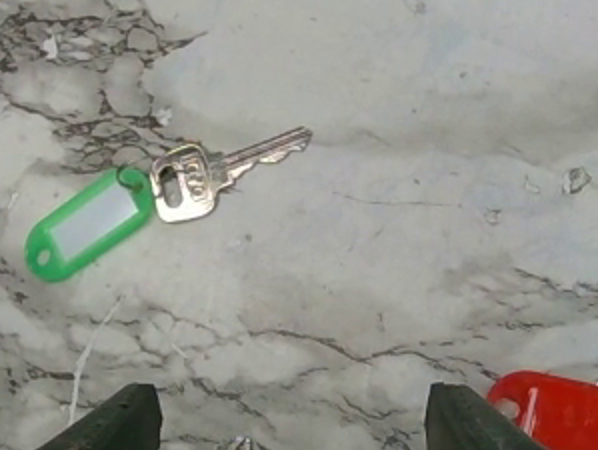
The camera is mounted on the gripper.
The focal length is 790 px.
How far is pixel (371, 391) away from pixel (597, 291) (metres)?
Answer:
0.07 metres
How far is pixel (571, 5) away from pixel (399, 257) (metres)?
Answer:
0.09 metres
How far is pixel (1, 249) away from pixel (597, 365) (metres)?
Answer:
0.19 metres
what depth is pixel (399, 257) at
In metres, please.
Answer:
0.23 metres
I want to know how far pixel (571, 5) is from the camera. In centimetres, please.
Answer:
24 centimetres
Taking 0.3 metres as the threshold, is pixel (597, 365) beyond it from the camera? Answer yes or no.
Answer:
No
